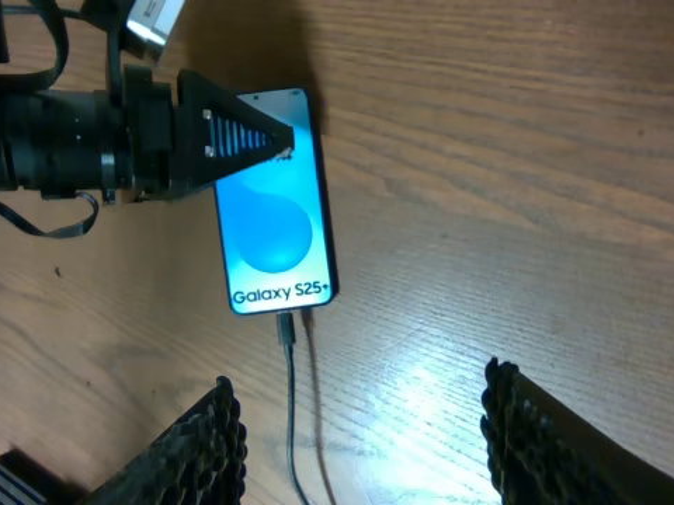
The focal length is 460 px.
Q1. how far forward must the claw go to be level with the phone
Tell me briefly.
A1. Close to 23.3 cm.

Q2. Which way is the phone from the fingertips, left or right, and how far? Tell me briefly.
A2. For the phone: 5.4 cm to the left.

